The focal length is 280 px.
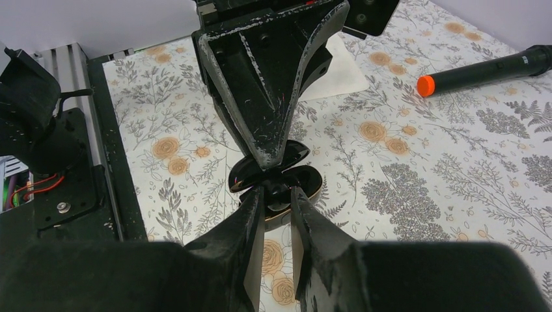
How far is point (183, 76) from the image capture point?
19.64 inches

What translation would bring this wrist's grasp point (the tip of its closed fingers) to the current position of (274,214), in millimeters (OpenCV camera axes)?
(-2, 13, 9)

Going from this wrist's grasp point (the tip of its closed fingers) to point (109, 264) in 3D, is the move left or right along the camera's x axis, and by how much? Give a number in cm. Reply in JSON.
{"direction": "left", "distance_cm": 1.8}

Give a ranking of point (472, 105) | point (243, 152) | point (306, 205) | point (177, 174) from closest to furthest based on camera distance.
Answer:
point (306, 205)
point (243, 152)
point (177, 174)
point (472, 105)

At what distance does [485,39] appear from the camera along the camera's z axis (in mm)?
548

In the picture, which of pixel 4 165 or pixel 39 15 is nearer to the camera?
pixel 4 165

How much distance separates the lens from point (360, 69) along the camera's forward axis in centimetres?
50.1

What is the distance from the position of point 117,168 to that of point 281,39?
0.325 metres

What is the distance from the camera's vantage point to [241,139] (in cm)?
18.6

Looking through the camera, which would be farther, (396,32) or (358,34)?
(396,32)

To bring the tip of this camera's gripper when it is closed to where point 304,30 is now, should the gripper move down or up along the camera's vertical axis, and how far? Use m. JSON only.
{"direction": "up", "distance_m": 0.099}

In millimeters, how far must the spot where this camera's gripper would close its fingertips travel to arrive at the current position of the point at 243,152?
49

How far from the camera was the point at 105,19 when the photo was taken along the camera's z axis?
1.842 ft

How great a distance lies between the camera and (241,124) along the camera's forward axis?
0.156 meters

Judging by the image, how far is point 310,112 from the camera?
44.2 cm

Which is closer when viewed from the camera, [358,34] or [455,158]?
[358,34]

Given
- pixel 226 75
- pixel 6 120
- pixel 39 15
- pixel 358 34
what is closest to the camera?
pixel 226 75

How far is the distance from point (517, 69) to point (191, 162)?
1.750 feet

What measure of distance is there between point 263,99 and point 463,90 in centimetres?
44.6

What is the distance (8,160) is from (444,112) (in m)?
0.654

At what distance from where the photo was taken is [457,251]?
0.106 feet

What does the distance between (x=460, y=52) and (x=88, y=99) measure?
0.674 meters

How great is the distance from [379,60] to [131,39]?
52.2 centimetres

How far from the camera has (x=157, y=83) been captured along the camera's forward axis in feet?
1.606

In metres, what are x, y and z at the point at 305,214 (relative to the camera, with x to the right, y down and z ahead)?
(0.010, 0.020, 0.103)

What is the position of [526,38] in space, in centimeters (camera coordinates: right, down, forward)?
(45.5, -22.2, 51.2)

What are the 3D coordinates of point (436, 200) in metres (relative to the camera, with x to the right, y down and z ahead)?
(0.198, 0.052, 0.351)
